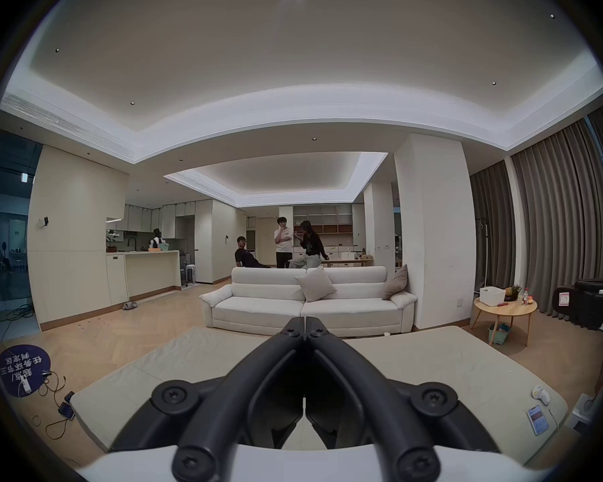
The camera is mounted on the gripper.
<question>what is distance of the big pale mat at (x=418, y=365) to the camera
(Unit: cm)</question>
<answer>69.8</answer>
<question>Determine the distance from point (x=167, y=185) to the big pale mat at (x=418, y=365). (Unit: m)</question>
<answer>4.683</answer>
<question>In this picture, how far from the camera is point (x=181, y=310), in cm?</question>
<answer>267.6</answer>
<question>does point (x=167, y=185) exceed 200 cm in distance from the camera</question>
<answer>yes</answer>
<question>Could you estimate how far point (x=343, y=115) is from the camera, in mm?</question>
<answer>1705</answer>
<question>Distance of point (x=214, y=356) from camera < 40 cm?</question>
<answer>no</answer>
